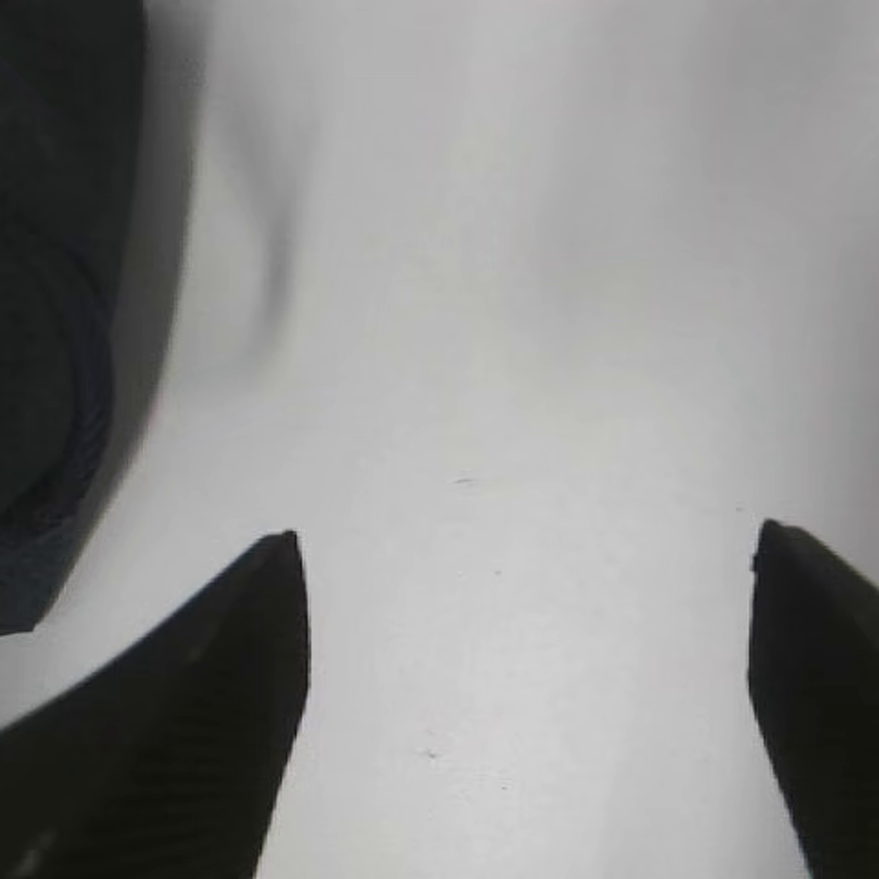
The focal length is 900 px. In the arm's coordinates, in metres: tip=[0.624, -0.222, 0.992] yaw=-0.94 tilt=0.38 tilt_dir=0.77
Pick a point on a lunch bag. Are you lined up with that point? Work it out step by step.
Lunch bag: pixel (19, 275)
Spot straight below the gripper: (547, 449)
Offset right in the picture ≈ -0.157 m
Offset up in the picture ≈ 0.059 m
Picture right, in the arm's axes = (cos(yaw), sin(yaw)) = (cos(-0.94), sin(-0.94)) = (0.590, -0.808)
Picture up, in the arm's axes = (-sin(yaw), cos(yaw)) = (0.808, 0.590)
Move = offset right × picture right + offset up × picture up = -0.157 × (0.590, -0.808) + 0.059 × (0.808, 0.590) = (-0.045, 0.162) m
Goal = tip + move = (0.624, -0.222) + (-0.045, 0.162) = (0.579, -0.060) m
Distance to move = √((-0.045)² + 0.162²) = 0.168 m
Lined up (within 0.02 m)? 0.168 ≥ 0.02, so no
